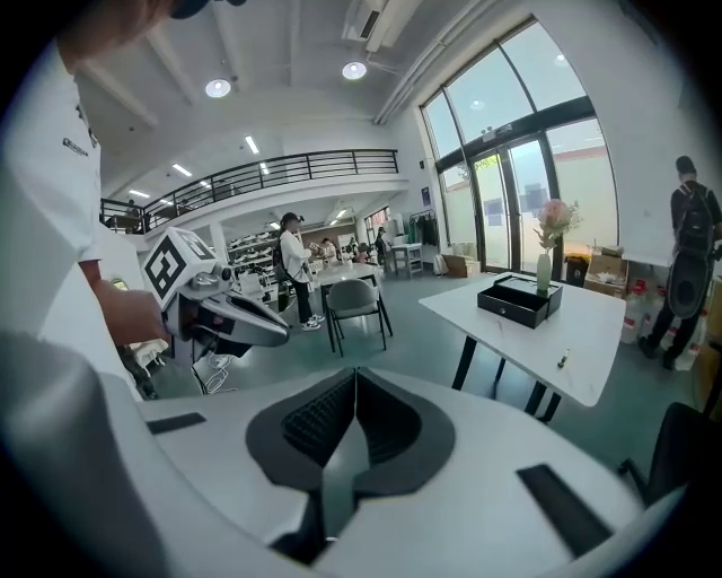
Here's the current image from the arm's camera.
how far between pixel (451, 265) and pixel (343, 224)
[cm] I'd say 324.6cm.
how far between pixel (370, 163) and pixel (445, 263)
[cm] I'd say 335.6cm.
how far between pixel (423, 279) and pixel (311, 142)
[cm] I'd say 447.6cm.
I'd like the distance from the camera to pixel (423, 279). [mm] Approximately 3613mm.
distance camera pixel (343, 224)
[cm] Maybe 496.1cm.
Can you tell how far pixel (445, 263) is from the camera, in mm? 3676mm, roughly.
